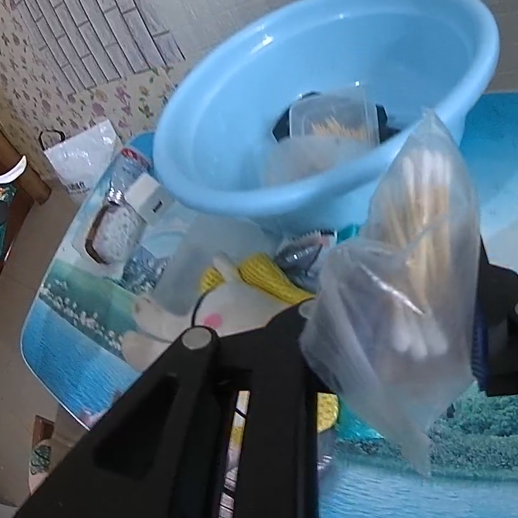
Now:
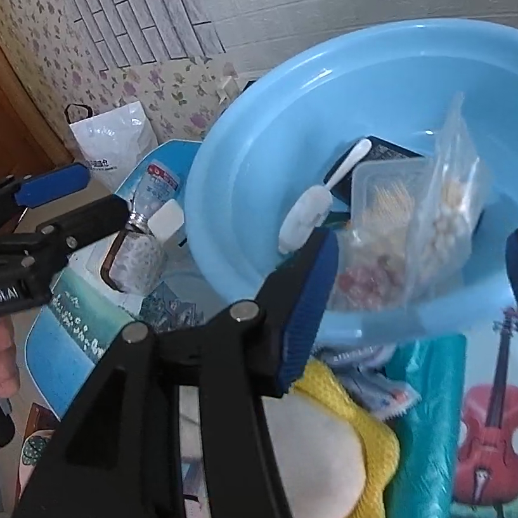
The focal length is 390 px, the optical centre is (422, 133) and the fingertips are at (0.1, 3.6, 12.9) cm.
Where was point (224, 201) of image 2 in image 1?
[186, 146]
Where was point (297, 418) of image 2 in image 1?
[241, 300]
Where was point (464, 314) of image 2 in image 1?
[371, 166]
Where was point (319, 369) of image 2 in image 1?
[266, 263]
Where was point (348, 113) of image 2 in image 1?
[289, 76]
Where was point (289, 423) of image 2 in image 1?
[235, 304]
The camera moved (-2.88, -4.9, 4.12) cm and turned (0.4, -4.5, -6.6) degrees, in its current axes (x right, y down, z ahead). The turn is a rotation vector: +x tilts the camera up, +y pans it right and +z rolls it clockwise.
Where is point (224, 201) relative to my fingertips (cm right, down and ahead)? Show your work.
Same point in image 1: (186, 146)
Lens distortion: too large to triangulate
Estimated depth ≈ 21.7 cm
Right of the camera ≈ -12.3 cm
Down from the camera ≈ 4.2 cm
From the fingertips = (right, down, depth) - fingertips = (-12.3, 4.2, 21.7) - (0.1, 3.6, 12.9) = (-12.4, 0.6, 8.8) cm
Is that point where the fingertips would close? no
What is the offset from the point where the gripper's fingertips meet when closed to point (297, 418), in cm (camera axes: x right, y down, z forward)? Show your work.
Same point in image 1: (241, 300)
Lens distortion: too large to triangulate
Estimated depth ≈ 13.1 cm
Right of the camera ≈ -5.5 cm
Down from the camera ≈ 12.5 cm
From the fingertips = (right, down, depth) - fingertips = (-5.5, 12.5, 13.1) - (0.1, 3.6, 12.9) = (-5.6, 8.9, 0.2) cm
Is that point where the fingertips would close? no
